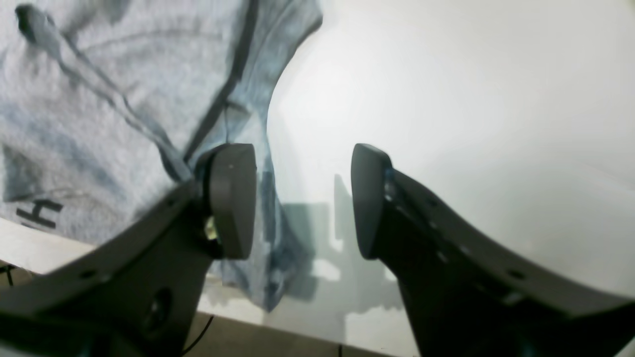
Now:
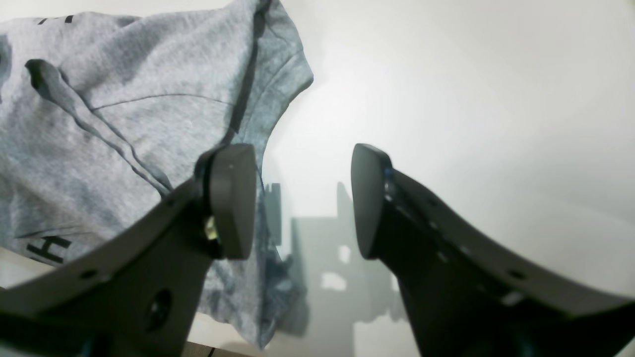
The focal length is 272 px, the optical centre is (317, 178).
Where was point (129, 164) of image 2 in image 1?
[121, 115]
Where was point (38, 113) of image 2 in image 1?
[23, 60]
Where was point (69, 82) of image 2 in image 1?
[54, 24]
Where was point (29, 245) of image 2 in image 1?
[18, 209]
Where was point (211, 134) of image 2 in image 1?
[211, 79]
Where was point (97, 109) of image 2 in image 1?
[83, 52]
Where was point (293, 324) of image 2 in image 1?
[301, 288]
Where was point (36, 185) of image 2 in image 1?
[22, 141]
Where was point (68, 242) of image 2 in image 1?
[60, 205]
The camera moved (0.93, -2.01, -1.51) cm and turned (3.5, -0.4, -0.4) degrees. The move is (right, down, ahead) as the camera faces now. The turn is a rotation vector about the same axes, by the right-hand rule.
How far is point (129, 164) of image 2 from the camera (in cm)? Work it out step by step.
Same point in image 1: (121, 115)
Lens distortion: small
Without the rotation = (121, 115) rotated by (-3.5, 0.4, 0.4) degrees = (127, 131)
Parallax in y = 131 - 164 = -33 px
Pixels from centre = 131 - 178 = -47 px
Depth = (focal length * move down - pixels from centre * move ahead) / parallax = (272 * (-2.01) - (-47) * (-1.51)) / (-33) = (-546.72 - 70.97) / (-33) = -617.69 / (-33) = 18.7 cm
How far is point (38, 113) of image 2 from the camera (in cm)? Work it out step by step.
Same point in image 1: (23, 60)
Lens distortion: too large to triangulate
Depth by eye: about 19.3 cm
